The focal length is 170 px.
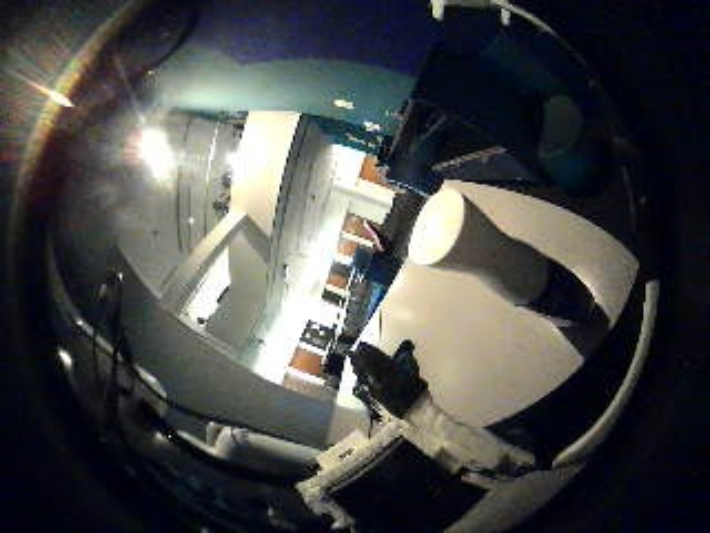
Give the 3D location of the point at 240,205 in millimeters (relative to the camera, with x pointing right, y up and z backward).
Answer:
(-2717, 1422, -3506)

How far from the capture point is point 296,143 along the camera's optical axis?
3022 millimetres

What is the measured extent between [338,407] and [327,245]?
618.0 cm

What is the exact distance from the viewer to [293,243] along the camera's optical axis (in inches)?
186.08

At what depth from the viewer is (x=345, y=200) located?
6.18m

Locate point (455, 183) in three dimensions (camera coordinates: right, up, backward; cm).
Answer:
(41.3, 32.1, -56.3)

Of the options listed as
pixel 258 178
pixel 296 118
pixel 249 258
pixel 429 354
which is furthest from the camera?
pixel 249 258

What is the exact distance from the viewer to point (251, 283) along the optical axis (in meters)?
3.99

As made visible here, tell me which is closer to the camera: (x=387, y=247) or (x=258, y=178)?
(x=258, y=178)

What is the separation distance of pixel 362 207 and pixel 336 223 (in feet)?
3.96

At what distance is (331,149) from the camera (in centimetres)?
478.6

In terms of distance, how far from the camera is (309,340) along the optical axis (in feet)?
20.84

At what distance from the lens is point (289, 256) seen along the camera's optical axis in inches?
186.50

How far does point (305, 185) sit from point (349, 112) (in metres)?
2.44

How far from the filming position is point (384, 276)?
6.940 feet

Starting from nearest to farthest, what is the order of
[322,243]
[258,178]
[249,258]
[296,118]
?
1. [296,118]
2. [258,178]
3. [249,258]
4. [322,243]

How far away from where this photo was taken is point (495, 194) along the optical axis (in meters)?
0.32

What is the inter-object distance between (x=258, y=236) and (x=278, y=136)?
227.4 centimetres

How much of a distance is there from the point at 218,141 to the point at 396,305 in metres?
5.40

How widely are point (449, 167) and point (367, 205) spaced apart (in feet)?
16.04

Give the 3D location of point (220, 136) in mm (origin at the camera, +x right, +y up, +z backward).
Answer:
(-3399, 3292, -2886)

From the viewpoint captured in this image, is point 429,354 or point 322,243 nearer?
point 429,354
